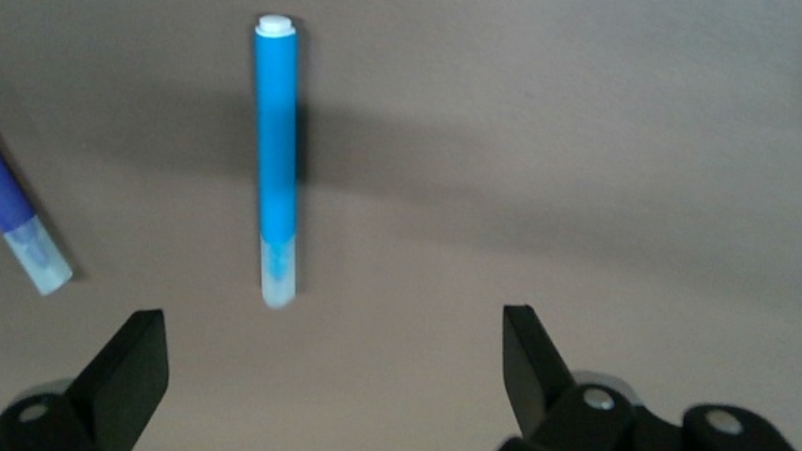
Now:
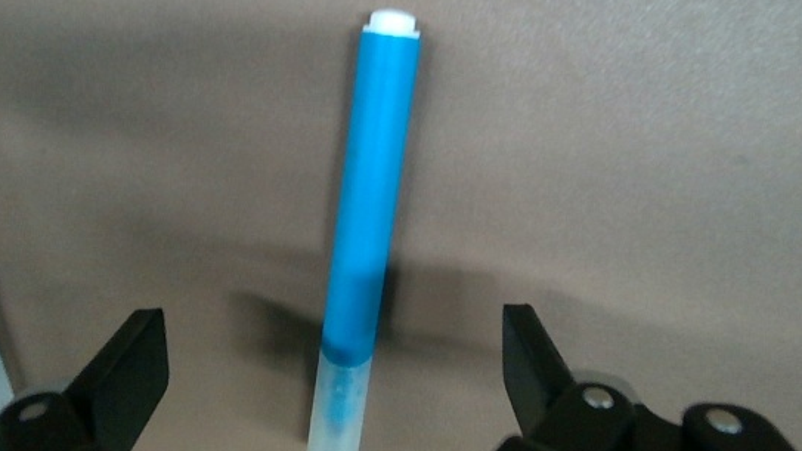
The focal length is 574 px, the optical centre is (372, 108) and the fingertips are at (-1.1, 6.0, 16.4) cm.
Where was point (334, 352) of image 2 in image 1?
[269, 238]
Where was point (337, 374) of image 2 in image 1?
[272, 247]
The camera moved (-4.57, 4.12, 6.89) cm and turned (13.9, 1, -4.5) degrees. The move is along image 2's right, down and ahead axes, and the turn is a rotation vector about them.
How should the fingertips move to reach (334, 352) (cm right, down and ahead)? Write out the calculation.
Match in image 1: (269, 238)
Lens distortion: small
With the camera's turn undone = (269, 238) rotated by (-13.9, -1, 4.5) degrees = (232, 387)
Shift in x = 232 - 334 = -102 px
Pixels from centre = 232 - 372 = -140 px
Depth = (focal length × move right - pixels from centre × move ahead) / shift = (574 × (-4.57) - (-140) × 6.89) / (-102) = (-2623.18 - (-964.6)) / (-102) = -1658.58 / (-102) = 16.3 cm
Right of the camera = (x - centre x) × depth / focal length = (334 - 372) × 16.3 / 574 = -1.1 cm
Down from the camera = (y - centre y) × depth / focal length = (352 - 108) × 16.3 / 574 = 6.9 cm
From the fingertips = (right, down, depth) - fingertips = (-1.1, 6.9, 16.3) - (-1.1, 6.0, 16.4) = (0.0, 0.9, -0.1) cm
Would closing now pinch that exact spot? yes
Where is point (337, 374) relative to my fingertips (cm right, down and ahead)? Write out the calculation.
Match in image 1: (272, 247)
Lens distortion: small
With the camera's turn undone = (272, 247) rotated by (-13.9, -1, 4.5) degrees = (234, 398)
Shift in x = 234 - 337 = -103 px
Pixels from centre = 234 - 372 = -138 px
Depth = (focal length × move right - pixels from centre × move ahead) / shift = (574 × (-4.57) - (-138) × 6.89) / (-103) = (-2623.18 - (-950.82)) / (-103) = -1672.36 / (-103) = 16.2 cm
Right of the camera = (x - centre x) × depth / focal length = (337 - 372) × 16.2 / 574 = -1.0 cm
Down from the camera = (y - centre y) × depth / focal length = (374 - 108) × 16.2 / 574 = 7.5 cm
From the fingertips = (right, down, depth) - fingertips = (-1.0, 7.5, 16.2) - (-1.1, 6.0, 16.4) = (0.1, 1.5, -0.2) cm
Would closing now pinch that exact spot? maybe
